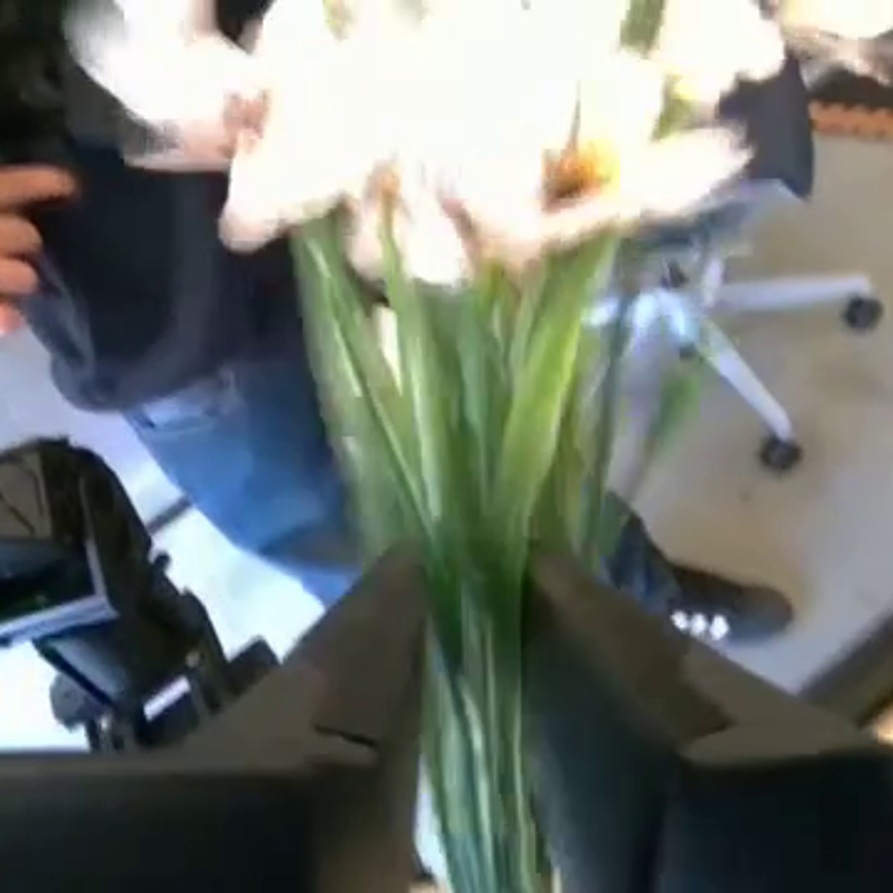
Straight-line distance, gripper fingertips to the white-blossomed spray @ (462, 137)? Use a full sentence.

The separation between the fingertips and the white-blossomed spray @ (462, 137) measures 5.7 centimeters.

